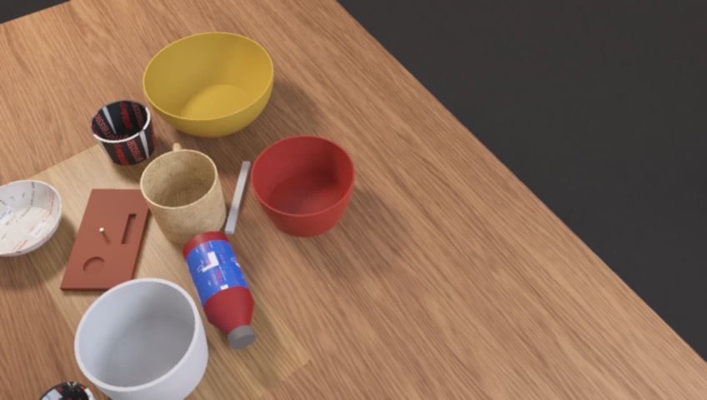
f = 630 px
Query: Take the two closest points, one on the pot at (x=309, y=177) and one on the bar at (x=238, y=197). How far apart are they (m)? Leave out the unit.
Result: 0.04
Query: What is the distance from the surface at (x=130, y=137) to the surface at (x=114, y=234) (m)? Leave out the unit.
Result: 0.18
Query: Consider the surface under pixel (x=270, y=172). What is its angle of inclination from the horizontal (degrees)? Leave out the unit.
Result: 77
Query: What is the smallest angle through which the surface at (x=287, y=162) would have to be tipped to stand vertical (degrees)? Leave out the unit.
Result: 13
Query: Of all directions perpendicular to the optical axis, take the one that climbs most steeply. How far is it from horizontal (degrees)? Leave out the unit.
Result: 37
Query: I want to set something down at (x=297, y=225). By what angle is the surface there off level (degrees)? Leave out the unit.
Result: 79
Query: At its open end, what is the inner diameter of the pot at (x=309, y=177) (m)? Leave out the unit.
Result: 0.13
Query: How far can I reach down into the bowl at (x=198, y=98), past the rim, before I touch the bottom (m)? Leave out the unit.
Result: 0.07
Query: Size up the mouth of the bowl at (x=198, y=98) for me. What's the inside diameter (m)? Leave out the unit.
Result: 0.19
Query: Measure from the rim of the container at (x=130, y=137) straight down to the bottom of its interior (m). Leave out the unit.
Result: 0.05
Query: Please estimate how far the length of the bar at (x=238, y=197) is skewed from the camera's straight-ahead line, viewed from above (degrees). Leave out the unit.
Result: 5
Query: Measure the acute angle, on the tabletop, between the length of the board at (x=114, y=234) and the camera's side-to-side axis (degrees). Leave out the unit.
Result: 89
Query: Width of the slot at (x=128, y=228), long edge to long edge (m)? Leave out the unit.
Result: 0.01
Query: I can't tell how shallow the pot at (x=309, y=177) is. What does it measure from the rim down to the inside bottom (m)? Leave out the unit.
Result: 0.07
